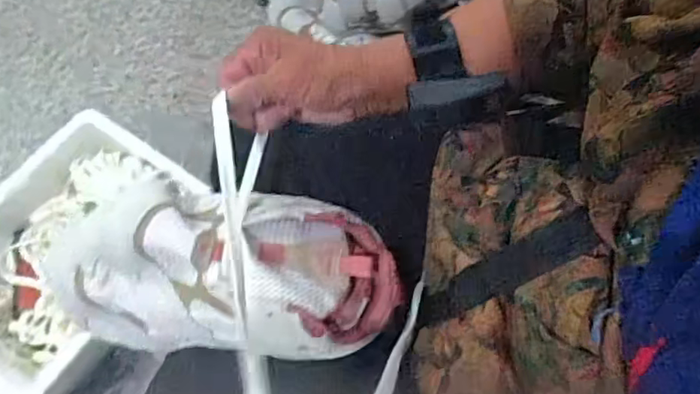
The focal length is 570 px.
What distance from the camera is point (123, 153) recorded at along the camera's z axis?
81.2 cm

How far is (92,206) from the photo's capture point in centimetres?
78.4

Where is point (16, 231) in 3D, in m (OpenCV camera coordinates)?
(-0.465, 0.048, 0.835)

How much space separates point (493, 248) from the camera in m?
0.357

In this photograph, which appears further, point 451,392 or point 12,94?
point 12,94

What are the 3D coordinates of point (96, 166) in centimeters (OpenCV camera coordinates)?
(-34.2, -4.1, 79.6)

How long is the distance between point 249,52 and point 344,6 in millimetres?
453

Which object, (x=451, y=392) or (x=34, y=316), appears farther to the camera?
(x=34, y=316)

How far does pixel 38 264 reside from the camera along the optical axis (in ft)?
2.565

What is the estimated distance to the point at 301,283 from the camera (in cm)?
40.8

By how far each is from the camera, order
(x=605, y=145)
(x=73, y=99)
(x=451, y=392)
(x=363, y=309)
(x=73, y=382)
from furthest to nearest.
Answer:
(x=73, y=99) > (x=73, y=382) > (x=363, y=309) > (x=451, y=392) > (x=605, y=145)

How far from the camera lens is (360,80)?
1.293 ft

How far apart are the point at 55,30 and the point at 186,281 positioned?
2.919ft

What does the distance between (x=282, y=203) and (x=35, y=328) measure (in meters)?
0.520

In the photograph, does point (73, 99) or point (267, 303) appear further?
point (73, 99)

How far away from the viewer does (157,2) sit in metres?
1.108

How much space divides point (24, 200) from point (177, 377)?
1.643ft

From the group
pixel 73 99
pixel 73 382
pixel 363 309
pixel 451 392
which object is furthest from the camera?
pixel 73 99

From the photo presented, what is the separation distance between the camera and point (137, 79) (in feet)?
3.386

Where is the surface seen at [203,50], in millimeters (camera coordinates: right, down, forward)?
(-264, -268, 1049)

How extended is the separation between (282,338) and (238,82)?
18.3 cm

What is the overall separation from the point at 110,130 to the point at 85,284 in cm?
43.2

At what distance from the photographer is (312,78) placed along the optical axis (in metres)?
0.388
